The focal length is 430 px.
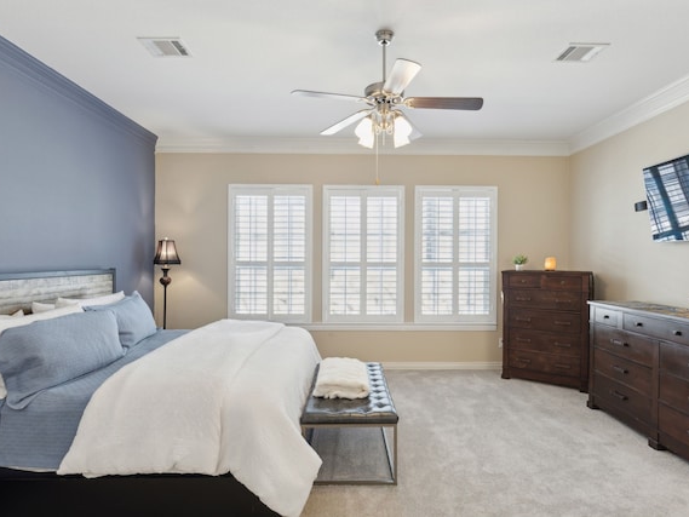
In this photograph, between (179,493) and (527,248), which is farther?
(527,248)

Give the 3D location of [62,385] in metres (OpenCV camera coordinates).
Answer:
(-1.57, 0.71, 2.44)

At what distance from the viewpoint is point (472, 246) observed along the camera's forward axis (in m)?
5.29

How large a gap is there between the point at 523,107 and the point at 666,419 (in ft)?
9.48

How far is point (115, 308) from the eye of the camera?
11.4 ft

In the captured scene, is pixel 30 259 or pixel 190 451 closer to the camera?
pixel 190 451

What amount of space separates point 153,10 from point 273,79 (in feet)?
3.56

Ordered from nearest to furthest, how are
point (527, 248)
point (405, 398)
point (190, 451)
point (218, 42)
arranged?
point (190, 451)
point (218, 42)
point (405, 398)
point (527, 248)

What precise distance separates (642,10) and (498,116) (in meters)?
1.92

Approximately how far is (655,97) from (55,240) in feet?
17.2

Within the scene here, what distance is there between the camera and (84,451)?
2193 mm

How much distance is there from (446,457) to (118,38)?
3627 mm

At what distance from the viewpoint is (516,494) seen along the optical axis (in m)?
2.52

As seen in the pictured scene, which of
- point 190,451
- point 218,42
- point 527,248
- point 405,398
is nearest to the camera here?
point 190,451

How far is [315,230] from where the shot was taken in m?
5.30

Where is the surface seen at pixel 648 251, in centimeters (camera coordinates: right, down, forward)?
(281, -7, 386)

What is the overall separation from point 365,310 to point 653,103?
3.58m

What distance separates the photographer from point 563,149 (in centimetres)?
524

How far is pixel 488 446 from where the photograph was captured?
10.3 ft

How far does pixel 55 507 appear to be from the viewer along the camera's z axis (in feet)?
7.42

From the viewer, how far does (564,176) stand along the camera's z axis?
17.4 feet

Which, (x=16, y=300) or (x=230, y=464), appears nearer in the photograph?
(x=230, y=464)

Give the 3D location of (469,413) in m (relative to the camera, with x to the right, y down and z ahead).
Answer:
(1.13, 1.40, 3.81)
